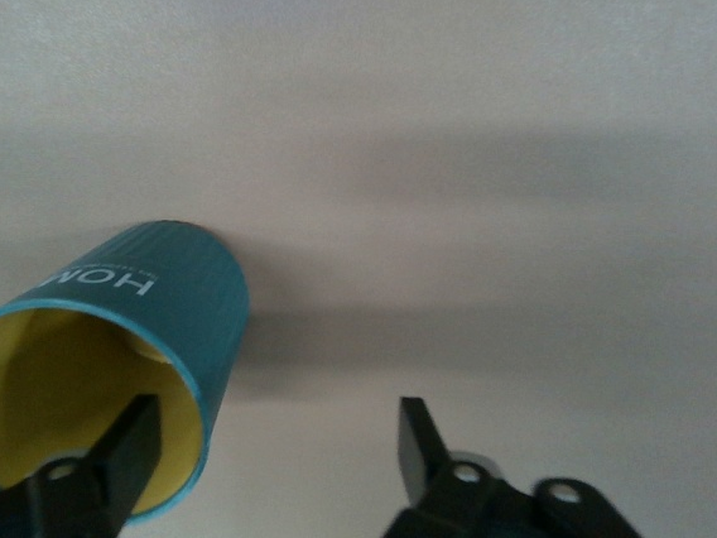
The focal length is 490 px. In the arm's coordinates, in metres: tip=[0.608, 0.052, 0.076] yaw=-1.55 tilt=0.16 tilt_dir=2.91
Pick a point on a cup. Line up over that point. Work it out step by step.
Cup: at (145, 313)
Going straight down, the gripper lands at: (298, 317)
Error right in the picture ≈ -0.040 m
Error up in the picture ≈ 0.039 m
Picture right, in the arm's axes = (cos(yaw), sin(yaw)) = (cos(-1.55), sin(-1.55)) = (0.021, -1.000)
Picture up, in the arm's axes = (-sin(yaw), cos(yaw)) = (1.000, 0.021)
Move = error right × picture right + error up × picture up = -0.040 × (0.021, -1.000) + 0.039 × (1.000, 0.021) = (0.038, 0.041) m
Goal = tip + move = (0.608, 0.052) + (0.038, 0.041) = (0.646, 0.093) m
Distance to move = √(0.038² + 0.041²) = 0.056 m
Lined up before the move (within 0.02 m)? 0.056 ≥ 0.02, so no
